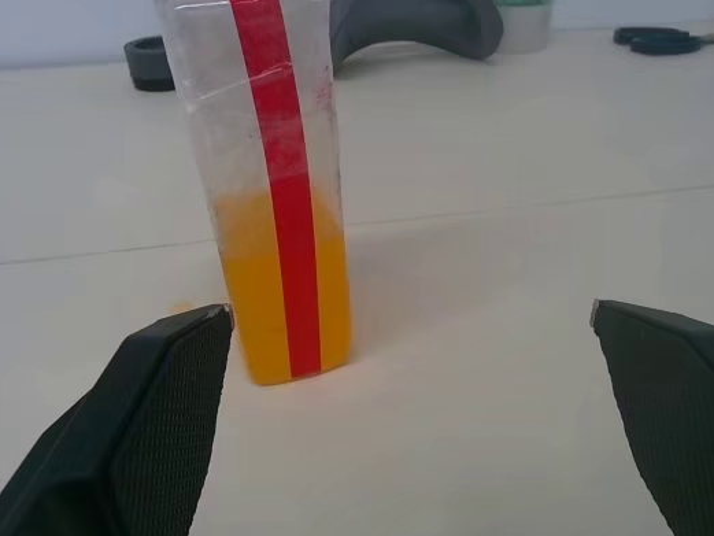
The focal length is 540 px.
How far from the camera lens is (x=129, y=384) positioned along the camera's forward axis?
0.223 feet

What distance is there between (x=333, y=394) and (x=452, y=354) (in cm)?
5.0

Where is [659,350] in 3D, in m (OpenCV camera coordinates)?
(0.046, 0.012, 0.080)

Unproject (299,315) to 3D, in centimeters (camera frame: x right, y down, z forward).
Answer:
(-2.0, 1.7, 18.7)

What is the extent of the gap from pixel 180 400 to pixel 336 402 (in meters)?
0.129

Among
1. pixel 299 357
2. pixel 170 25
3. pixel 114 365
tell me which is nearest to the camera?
pixel 114 365

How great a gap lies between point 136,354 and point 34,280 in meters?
0.234

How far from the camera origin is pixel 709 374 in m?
0.069

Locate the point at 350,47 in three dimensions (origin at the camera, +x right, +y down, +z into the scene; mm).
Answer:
(-6, -204, 501)

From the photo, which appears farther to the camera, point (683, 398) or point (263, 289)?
point (263, 289)

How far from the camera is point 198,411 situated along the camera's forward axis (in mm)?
83

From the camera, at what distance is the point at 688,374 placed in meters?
0.073

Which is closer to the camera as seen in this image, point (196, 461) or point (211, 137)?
point (196, 461)

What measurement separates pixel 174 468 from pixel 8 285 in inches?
9.57

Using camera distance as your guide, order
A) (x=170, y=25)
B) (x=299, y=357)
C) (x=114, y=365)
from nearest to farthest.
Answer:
(x=114, y=365) → (x=170, y=25) → (x=299, y=357)

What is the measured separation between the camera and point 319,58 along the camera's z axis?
149 millimetres

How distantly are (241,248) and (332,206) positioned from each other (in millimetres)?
31

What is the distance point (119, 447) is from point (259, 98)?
109 mm

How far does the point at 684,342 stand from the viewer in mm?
74

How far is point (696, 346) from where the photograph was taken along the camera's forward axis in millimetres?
72

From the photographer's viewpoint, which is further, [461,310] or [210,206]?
[461,310]

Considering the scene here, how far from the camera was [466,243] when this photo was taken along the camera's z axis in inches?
10.75

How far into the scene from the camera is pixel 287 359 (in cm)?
19.7
